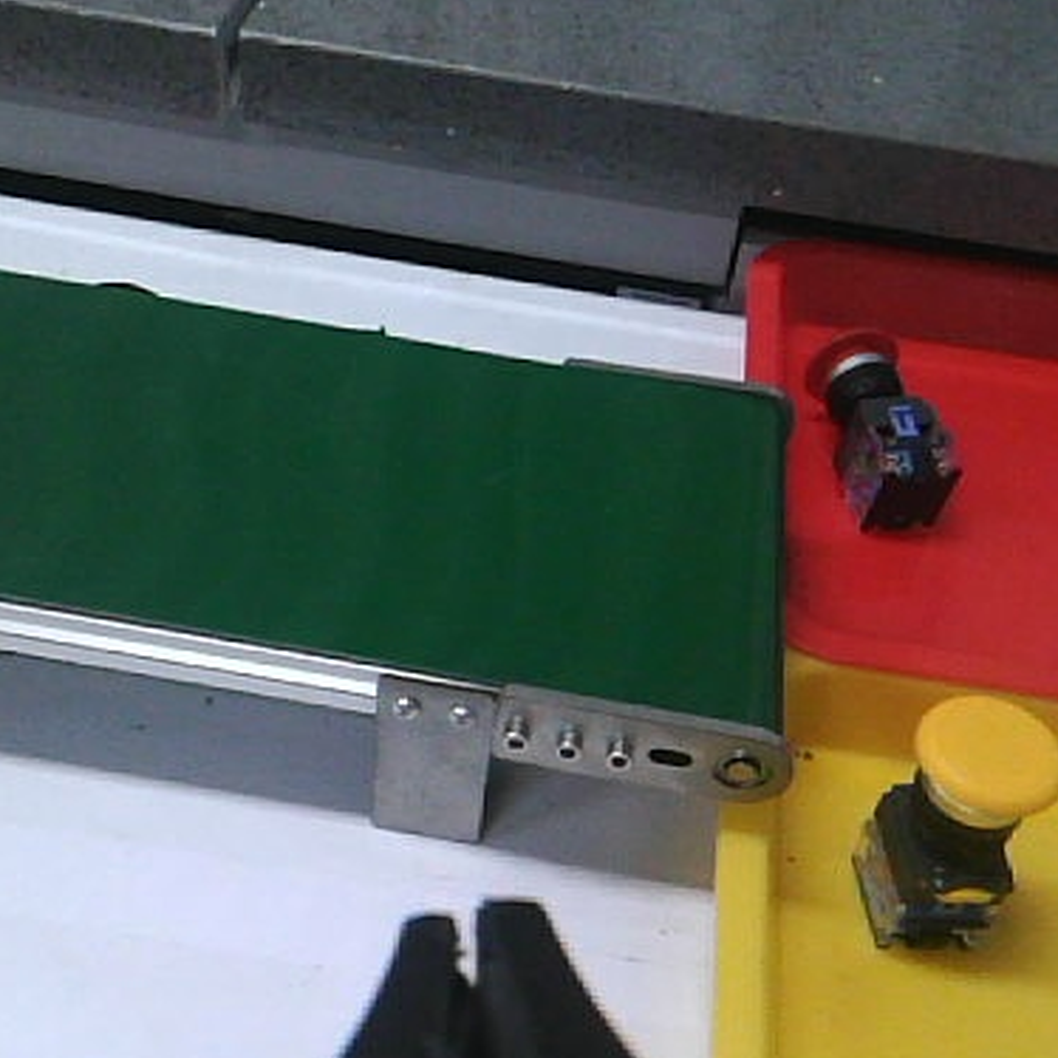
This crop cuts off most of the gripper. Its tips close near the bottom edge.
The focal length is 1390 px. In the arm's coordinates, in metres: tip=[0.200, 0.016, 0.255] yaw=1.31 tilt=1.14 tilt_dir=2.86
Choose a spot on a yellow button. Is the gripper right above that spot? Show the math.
Yellow button: at (960, 807)
Where the gripper would land: below the picture
Offset right in the picture ≈ 0.130 m
Offset up in the picture ≈ 0.161 m
Picture right, in the arm's axes = (cos(yaw), sin(yaw)) = (cos(1.31), sin(1.31)) = (0.258, 0.966)
Picture up, in the arm's axes = (-sin(yaw), cos(yaw)) = (-0.966, 0.258)
Move = offset right × picture right + offset up × picture up = 0.130 × (0.258, 0.966) + 0.161 × (-0.966, 0.258) = (-0.122, 0.167) m
Goal = tip + move = (0.200, 0.016) + (-0.122, 0.167) = (0.078, 0.183) m
Distance to move = √((-0.122)² + 0.167²) = 0.207 m
Lined up (within 0.02 m)? 0.207 ≥ 0.02, so no
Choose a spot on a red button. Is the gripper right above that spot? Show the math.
Red button: at (884, 431)
Where the gripper would land: below the picture
Offset right in the picture ≈ 0.160 m
Offset up in the picture ≈ 0.355 m
Picture right, in the arm's axes = (cos(yaw), sin(yaw)) = (cos(1.31), sin(1.31)) = (0.258, 0.966)
Picture up, in the arm's axes = (-sin(yaw), cos(yaw)) = (-0.966, 0.258)
Move = offset right × picture right + offset up × picture up = 0.160 × (0.258, 0.966) + 0.355 × (-0.966, 0.258) = (-0.302, 0.246) m
Goal = tip + move = (0.200, 0.016) + (-0.302, 0.246) = (-0.102, 0.262) m
Distance to move = √((-0.302)² + 0.246²) = 0.390 m
Lined up (within 0.02 m)? 0.390 ≥ 0.02, so no
